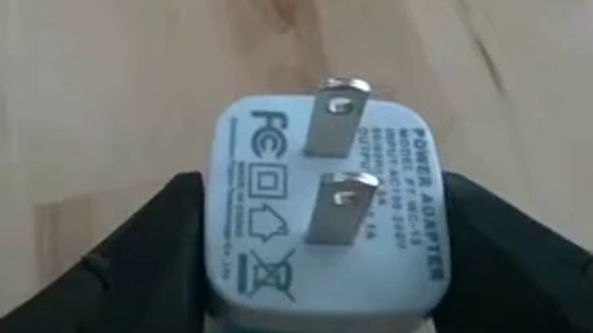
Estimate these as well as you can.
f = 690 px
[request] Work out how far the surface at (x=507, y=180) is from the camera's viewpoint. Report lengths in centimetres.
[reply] Approximately 14.1 cm.
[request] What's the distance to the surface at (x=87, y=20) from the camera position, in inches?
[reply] Approximately 6.1 in.
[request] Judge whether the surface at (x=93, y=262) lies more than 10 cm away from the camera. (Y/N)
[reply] N.
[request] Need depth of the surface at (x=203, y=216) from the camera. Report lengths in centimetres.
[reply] Approximately 9.2 cm.
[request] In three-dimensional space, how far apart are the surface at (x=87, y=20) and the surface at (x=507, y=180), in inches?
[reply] Approximately 3.9 in.
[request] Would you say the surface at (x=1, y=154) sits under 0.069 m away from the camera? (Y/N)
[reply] N.
